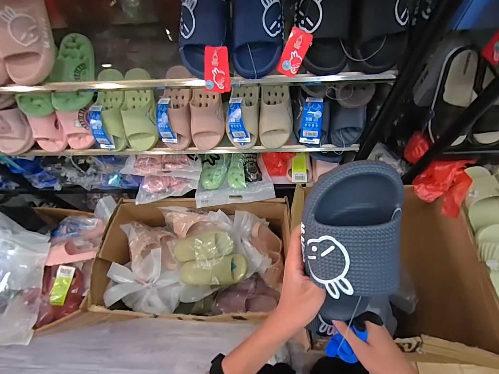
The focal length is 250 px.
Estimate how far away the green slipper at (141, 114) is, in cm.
80.0
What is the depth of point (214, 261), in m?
0.936
